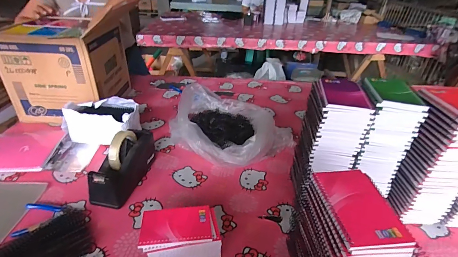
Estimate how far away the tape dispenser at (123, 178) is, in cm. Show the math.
Endpoints: (148, 130), (94, 205)
Real size ≈ 22.3 cm
Size in the image = √((148 − 94)² + (205 − 130)²) = 92 px
Focal length ≈ 270 px
Distance = focal length × real size / size in the image = 270 × 22.3 / 92 = 65.4 cm
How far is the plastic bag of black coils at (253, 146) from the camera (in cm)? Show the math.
Endpoints: (178, 102), (293, 145)
Real size ≈ 38.1 cm
Size in the image = √((293 − 178)² + (145 − 102)²) = 123 px
Distance = focal length × real size / size in the image = 270 × 38.1 / 123 = 83.6 cm
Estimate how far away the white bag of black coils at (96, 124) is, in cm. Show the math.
Endpoints: (61, 127), (139, 116)
Real size ≈ 23.7 cm
Size in the image = √((139 − 61)² + (127 − 116)²) = 79 px
Distance = focal length × real size / size in the image = 270 × 23.7 / 79 = 81.0 cm
